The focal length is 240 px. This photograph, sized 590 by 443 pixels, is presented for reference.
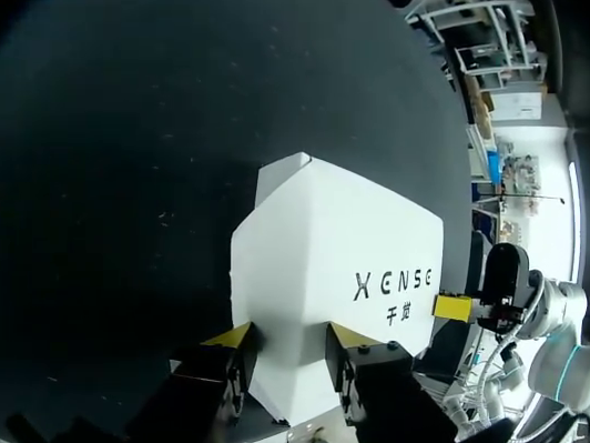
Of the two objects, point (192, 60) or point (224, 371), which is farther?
point (192, 60)

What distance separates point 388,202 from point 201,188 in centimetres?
11.2

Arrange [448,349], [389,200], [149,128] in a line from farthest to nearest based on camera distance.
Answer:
[448,349]
[389,200]
[149,128]

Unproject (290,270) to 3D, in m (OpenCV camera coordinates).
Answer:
(-0.002, 0.022, 0.104)

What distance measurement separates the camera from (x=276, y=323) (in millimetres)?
105

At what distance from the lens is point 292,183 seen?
0.104 m

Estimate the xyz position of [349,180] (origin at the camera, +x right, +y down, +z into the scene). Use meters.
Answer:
(0.028, -0.022, 0.118)

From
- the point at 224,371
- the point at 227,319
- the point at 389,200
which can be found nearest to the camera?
the point at 224,371

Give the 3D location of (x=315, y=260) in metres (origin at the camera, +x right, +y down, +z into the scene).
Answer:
(0.009, 0.017, 0.104)

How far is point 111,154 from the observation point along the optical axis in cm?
8.1

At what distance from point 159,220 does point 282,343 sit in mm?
84

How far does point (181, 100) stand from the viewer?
10.1 centimetres

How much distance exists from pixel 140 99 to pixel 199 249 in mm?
86

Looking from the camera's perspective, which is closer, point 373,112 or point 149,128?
point 149,128

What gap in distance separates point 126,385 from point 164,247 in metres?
0.081

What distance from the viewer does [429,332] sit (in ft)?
0.716

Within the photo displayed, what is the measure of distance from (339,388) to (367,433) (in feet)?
0.114

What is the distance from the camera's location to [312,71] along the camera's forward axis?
6.25 inches

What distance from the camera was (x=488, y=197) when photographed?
9.332ft

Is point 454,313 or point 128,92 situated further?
point 454,313

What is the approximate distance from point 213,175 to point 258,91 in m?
0.064

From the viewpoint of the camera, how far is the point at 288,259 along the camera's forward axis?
104mm

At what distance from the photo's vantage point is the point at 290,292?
4.07 inches
